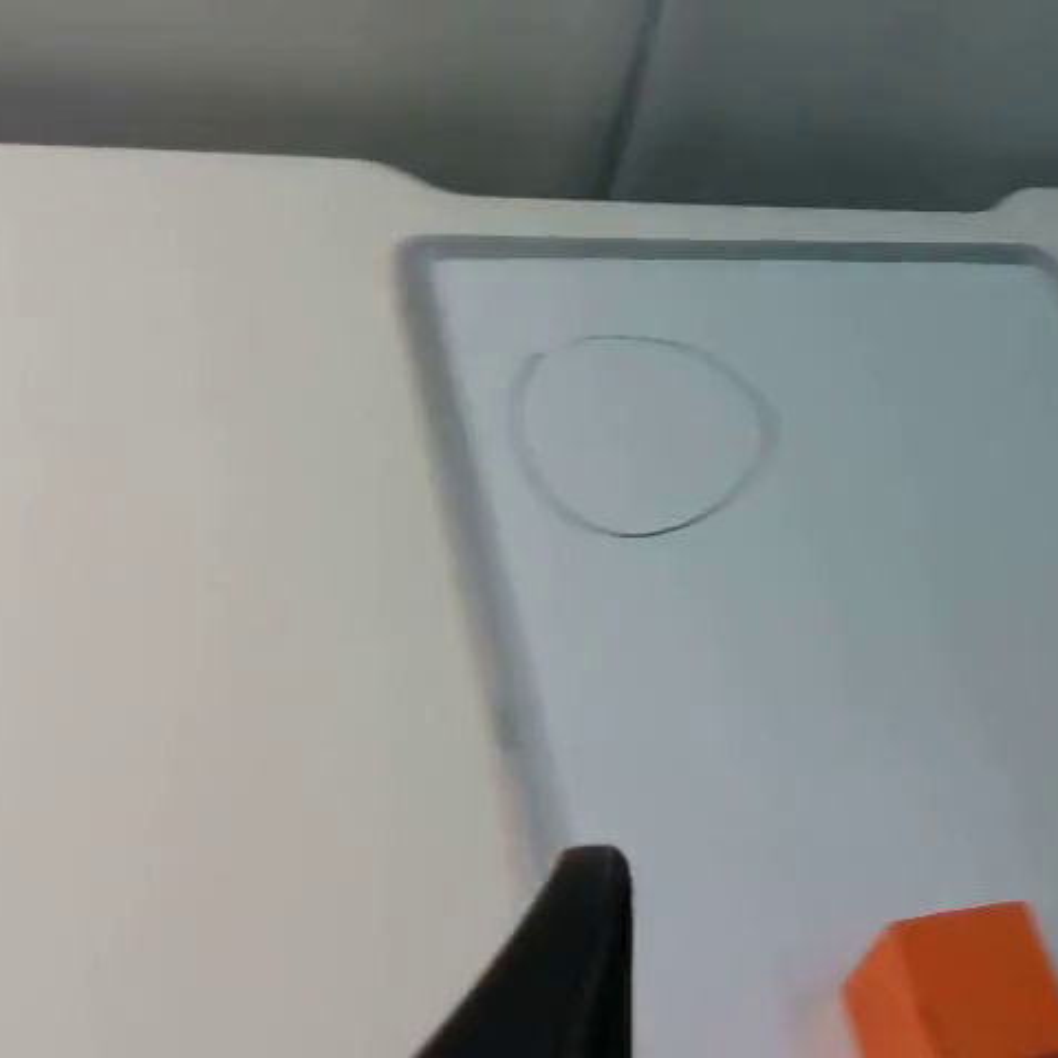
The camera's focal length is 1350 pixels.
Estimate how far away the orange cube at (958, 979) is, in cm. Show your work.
Actual size ≈ 6.7 cm
Opposite edges: (849, 979), (1056, 979)
Apparent size = 1056 - 849 = 207 px
Distance from the camera = focal length · actual size / apparent size = 1350 · 6.7 / 207 = 43.7 cm
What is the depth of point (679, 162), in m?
0.84
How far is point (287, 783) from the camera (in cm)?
47.0
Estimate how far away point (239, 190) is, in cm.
68.9
